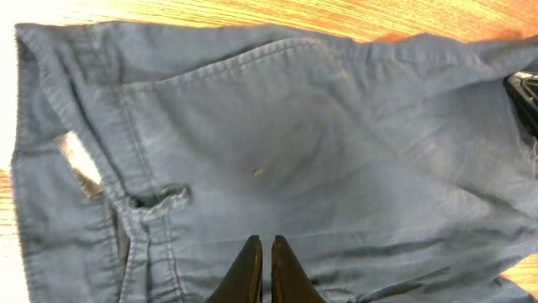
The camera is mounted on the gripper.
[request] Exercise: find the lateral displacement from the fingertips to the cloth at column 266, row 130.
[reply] left by 0.002 m
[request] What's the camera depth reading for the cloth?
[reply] 0.204 m
